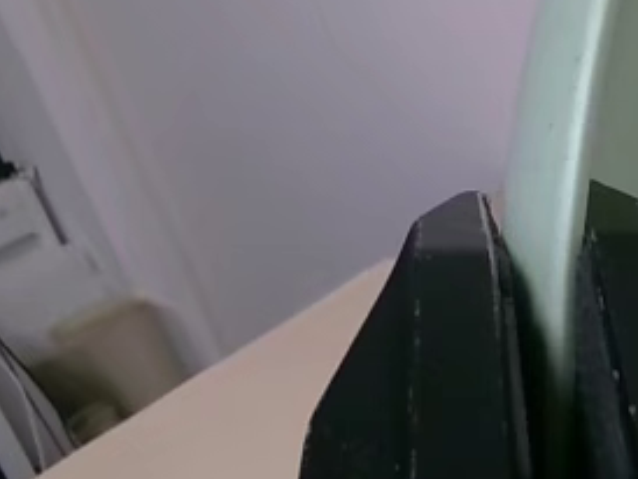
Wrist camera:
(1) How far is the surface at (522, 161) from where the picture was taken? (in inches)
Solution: 3.0 in
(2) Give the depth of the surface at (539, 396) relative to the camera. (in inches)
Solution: 2.8 in
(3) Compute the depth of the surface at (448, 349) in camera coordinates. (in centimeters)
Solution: 6.5 cm
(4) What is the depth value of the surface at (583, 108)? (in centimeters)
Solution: 7.1 cm
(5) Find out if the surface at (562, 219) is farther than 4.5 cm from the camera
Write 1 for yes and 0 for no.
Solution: 1
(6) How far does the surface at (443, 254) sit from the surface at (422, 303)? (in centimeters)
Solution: 0.6 cm
